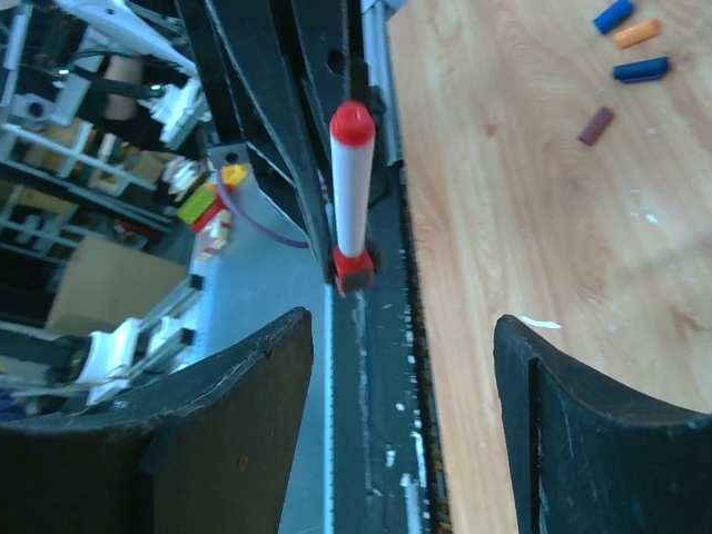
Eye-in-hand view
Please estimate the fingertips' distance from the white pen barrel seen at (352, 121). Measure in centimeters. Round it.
The fingertips are 7 centimetres from the white pen barrel.
